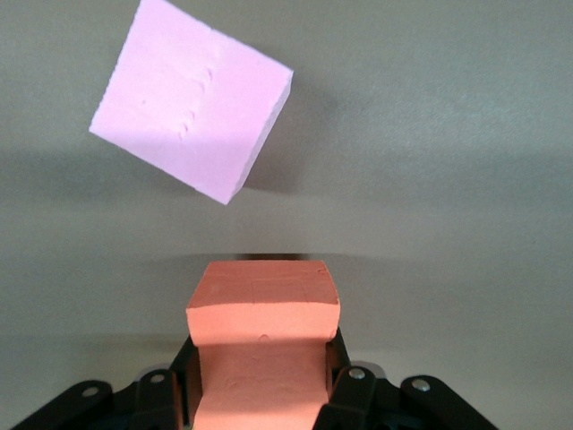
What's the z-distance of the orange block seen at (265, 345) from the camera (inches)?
5.6
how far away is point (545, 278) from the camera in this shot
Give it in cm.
21.7
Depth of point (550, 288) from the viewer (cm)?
21.8
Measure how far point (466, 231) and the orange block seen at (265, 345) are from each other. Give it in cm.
14.3
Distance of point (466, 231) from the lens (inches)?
8.3
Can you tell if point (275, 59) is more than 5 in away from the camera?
Yes.
